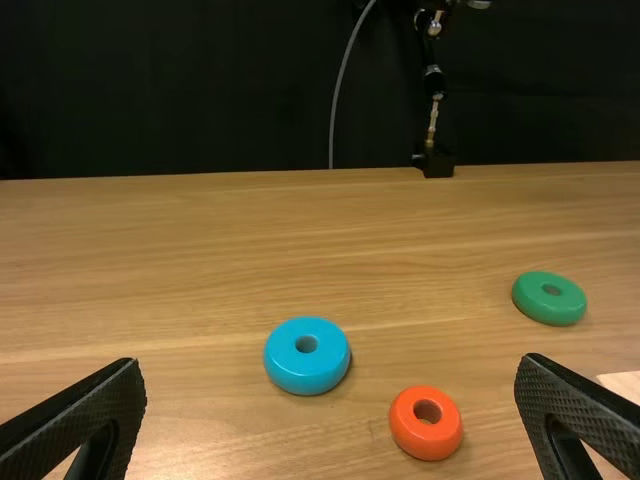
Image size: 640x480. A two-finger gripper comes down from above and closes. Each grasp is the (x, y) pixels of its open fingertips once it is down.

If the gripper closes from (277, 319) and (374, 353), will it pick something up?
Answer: No

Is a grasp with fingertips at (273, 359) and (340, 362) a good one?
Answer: No

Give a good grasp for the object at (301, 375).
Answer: [[250, 361], [363, 360]]

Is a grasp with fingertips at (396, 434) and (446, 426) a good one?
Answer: No

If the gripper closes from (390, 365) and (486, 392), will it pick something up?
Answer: No

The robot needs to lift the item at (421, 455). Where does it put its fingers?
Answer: [[372, 410], [478, 453]]

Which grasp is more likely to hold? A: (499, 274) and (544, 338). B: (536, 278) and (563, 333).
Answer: B

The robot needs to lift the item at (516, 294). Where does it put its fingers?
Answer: [[500, 286], [596, 323]]

